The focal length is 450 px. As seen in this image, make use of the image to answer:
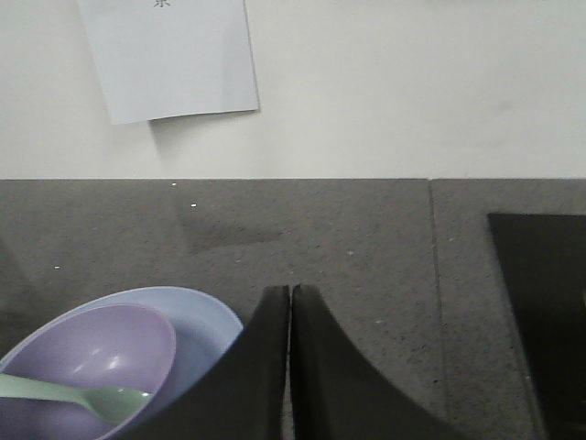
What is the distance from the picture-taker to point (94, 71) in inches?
26.63

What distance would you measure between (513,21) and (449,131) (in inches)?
5.63

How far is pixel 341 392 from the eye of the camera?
70mm

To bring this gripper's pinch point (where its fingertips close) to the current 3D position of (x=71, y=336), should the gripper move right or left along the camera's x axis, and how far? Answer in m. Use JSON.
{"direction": "left", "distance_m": 0.177}

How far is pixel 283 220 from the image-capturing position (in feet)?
1.913

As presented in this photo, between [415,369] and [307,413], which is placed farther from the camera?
[415,369]

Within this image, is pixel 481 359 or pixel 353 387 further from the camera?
pixel 481 359

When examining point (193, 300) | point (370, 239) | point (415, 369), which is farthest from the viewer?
point (370, 239)

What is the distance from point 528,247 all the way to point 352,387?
0.452 meters

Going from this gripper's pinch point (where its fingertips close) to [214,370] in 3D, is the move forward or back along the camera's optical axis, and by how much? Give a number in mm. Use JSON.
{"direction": "back", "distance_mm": 43}

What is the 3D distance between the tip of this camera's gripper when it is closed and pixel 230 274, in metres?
0.384

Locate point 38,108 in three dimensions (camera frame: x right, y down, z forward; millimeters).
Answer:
(-399, -152, 733)

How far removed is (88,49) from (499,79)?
1.828 feet

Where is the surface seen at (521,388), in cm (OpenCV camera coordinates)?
(16.6, 13.2, 32.7)

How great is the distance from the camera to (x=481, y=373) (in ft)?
1.125

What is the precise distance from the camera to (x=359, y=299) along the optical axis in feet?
1.418

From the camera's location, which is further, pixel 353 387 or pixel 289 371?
pixel 289 371

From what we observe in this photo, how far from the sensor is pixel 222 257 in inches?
20.82

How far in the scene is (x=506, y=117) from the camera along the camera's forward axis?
56.9 cm

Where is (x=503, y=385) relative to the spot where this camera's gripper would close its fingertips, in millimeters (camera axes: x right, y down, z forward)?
(154, 101, 211)

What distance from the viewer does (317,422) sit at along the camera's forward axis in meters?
0.062

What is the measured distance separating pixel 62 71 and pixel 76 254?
11.58 inches

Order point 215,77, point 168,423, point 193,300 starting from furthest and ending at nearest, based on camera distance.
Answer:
point 215,77, point 193,300, point 168,423

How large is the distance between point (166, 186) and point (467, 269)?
46.6 centimetres

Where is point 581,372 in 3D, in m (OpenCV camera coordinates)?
(0.209, 0.121, 0.326)

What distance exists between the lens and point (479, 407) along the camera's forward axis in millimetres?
318

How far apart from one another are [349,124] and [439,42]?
150 mm
